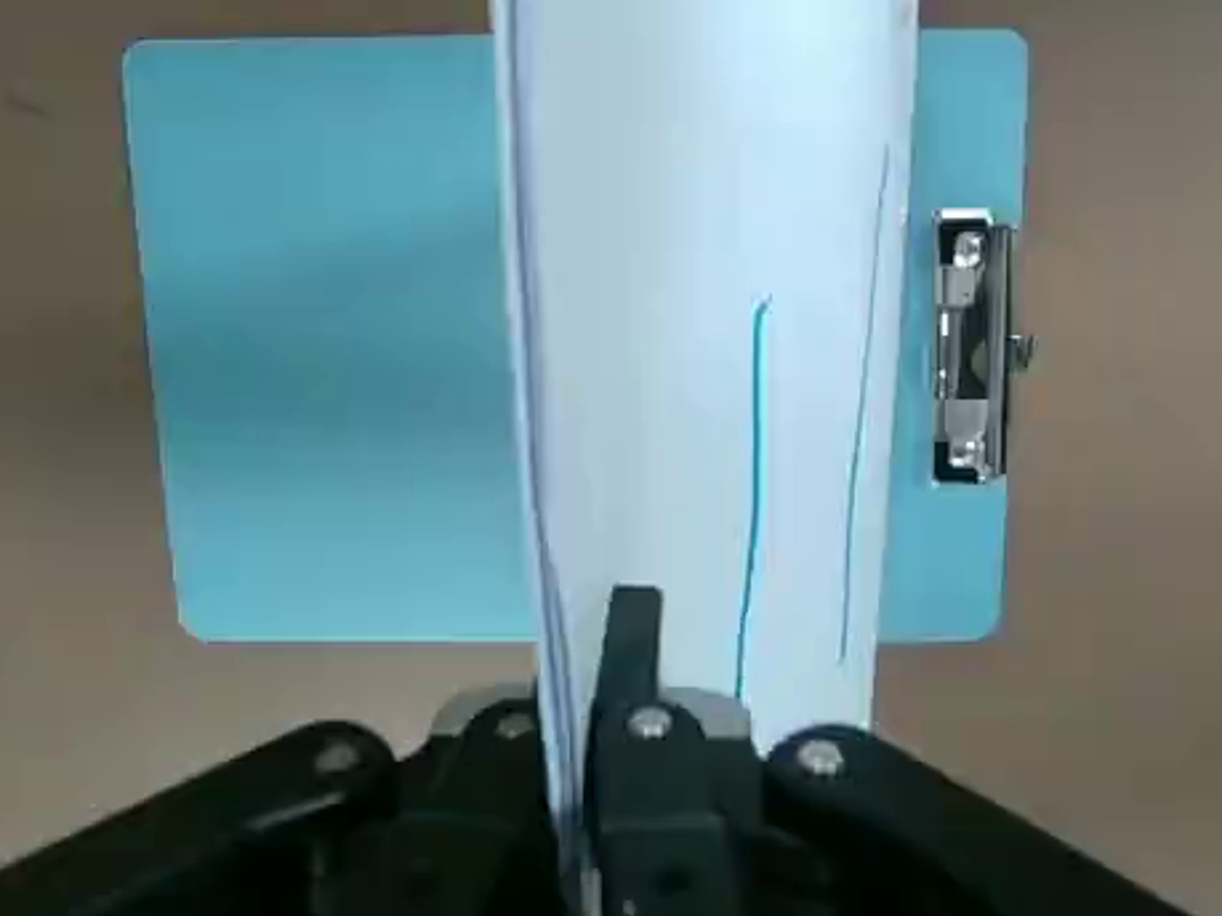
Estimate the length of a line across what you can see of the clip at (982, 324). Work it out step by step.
True size ≈ 9.6 cm
Edges: (982, 211), (982, 480)
Apparent size = 480 - 211 = 269 px
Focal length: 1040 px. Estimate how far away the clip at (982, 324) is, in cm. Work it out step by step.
Distance = focal length · true size / apparent size = 1040 · 9.6 / 269 = 37.1 cm
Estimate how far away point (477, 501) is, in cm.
38.0
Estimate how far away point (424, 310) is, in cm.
36.8
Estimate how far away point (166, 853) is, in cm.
8.8
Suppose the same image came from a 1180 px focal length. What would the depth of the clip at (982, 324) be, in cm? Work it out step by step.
Distance = focal length · true size / apparent size = 1180 · 9.6 / 269 = 42.1 cm
